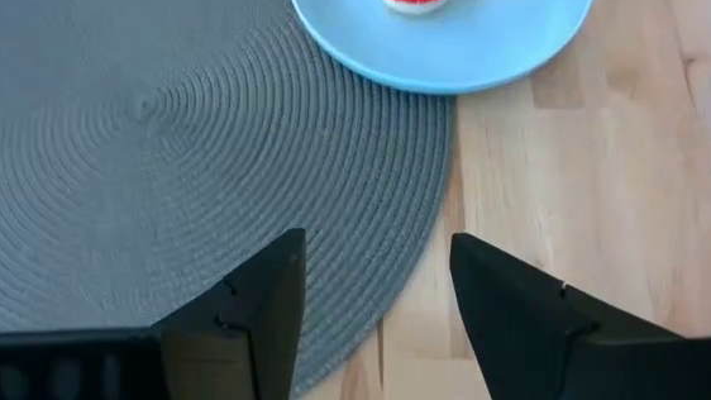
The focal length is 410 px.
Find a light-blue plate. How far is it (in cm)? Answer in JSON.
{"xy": [457, 51], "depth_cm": 24.5}
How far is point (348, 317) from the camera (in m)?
0.201
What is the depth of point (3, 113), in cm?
25.6
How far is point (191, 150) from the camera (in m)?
0.237
